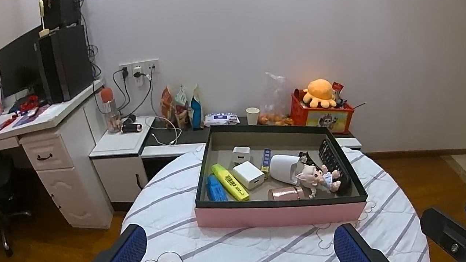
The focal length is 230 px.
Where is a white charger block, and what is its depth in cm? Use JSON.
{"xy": [246, 173], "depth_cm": 43.1}
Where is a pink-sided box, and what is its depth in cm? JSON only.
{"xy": [344, 206], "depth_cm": 33.8}
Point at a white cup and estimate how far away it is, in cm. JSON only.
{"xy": [252, 113], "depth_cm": 125.3}
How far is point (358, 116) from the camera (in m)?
1.445
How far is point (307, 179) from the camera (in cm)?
39.9
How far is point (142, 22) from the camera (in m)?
0.995
